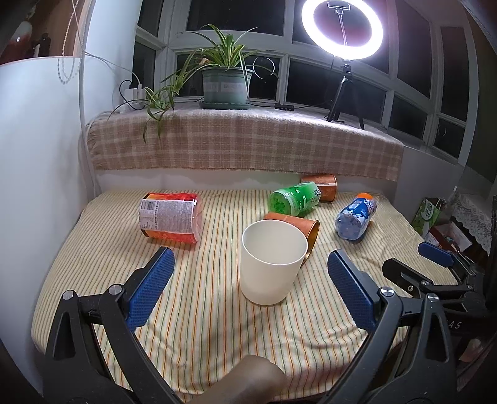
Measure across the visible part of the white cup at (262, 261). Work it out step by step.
Real size ≈ 6.9 cm
Edges: (240, 260), (301, 264)
Apparent size = √((301 − 240)² + (264 − 260)²) = 61 px
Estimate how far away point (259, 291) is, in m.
0.217
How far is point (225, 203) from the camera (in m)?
0.453
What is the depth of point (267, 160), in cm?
46.9
